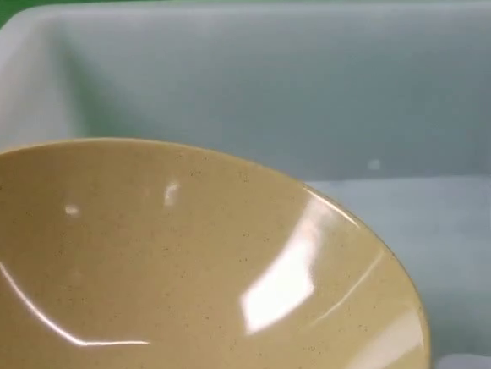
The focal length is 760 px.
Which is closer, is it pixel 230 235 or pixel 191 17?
pixel 230 235

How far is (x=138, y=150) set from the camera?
0.395m

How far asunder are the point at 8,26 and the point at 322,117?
24.4 centimetres

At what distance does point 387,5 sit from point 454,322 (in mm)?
251

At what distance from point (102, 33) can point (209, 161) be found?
0.260 meters

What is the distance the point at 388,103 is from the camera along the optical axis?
62.9 centimetres

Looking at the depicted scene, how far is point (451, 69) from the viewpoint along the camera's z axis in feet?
2.000

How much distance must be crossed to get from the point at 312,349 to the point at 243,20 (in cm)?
32.4

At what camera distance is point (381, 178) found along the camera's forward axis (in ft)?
2.182

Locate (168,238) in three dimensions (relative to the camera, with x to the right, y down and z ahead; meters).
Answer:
(-0.039, 0.028, 0.398)

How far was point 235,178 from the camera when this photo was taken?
39.6 centimetres

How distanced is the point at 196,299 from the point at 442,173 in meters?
0.339

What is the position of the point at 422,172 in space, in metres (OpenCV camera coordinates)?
(0.155, -0.011, 0.660)

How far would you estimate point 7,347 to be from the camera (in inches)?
13.75

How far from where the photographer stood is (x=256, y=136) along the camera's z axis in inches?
25.74

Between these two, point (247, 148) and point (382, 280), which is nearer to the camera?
point (382, 280)

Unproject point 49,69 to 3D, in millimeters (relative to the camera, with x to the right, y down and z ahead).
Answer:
(-144, -85, 609)

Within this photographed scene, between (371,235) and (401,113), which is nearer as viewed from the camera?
(371,235)

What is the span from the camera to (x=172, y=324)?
391mm

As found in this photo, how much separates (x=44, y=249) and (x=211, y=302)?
0.271ft

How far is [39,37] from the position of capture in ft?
1.972
